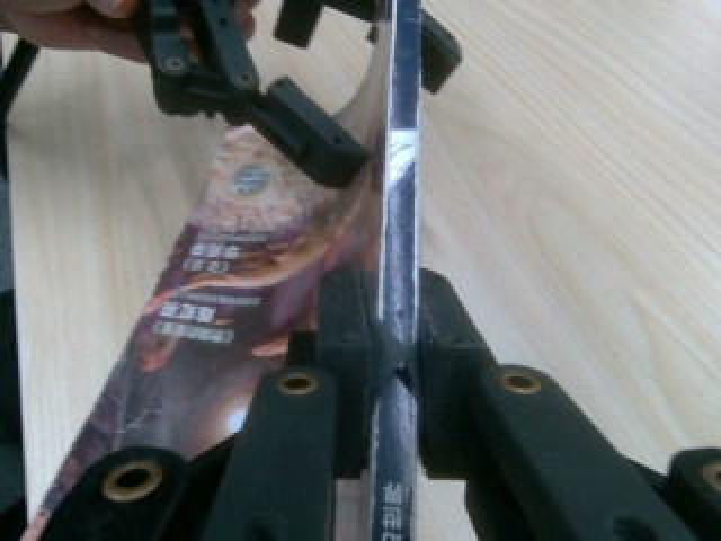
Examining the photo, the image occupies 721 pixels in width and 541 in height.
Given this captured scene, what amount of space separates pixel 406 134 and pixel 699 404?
0.547ft

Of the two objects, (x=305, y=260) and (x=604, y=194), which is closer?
(x=305, y=260)

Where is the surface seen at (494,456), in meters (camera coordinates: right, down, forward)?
(0.018, 0.026, 0.068)

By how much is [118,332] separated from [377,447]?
181 millimetres

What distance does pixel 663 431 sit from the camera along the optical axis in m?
0.184

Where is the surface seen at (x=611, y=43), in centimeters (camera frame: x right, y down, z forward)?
(16.2, -14.7, 32.5)

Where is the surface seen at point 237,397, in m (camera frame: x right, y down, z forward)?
(-0.048, 0.050, 0.189)

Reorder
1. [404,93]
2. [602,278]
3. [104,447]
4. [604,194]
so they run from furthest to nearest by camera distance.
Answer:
[604,194]
[602,278]
[104,447]
[404,93]

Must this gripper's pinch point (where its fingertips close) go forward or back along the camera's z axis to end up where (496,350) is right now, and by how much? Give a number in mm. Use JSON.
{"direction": "forward", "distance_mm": 90}

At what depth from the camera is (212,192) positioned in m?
0.258

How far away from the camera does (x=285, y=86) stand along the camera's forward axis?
167mm

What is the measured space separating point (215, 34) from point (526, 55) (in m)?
0.229

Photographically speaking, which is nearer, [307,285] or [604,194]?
[307,285]

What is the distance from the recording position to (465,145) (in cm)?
27.6

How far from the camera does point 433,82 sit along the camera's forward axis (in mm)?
217

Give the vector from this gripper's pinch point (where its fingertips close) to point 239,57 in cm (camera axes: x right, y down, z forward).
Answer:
(-4.4, -7.9, 5.2)

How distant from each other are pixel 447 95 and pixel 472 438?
0.264 m

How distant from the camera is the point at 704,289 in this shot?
0.222 m

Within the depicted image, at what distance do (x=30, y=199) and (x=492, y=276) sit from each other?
9.93 inches

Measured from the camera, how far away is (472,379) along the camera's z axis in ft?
0.249

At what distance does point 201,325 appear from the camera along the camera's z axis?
0.209m

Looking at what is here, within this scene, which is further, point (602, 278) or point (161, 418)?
point (602, 278)

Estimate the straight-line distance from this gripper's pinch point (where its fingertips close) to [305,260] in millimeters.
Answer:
116

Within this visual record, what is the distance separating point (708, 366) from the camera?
19.8 centimetres

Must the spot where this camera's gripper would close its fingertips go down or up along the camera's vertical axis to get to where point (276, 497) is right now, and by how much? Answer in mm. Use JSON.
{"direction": "down", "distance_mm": 17}

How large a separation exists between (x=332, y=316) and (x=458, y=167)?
20.1 centimetres

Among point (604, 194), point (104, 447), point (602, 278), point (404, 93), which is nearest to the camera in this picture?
point (404, 93)
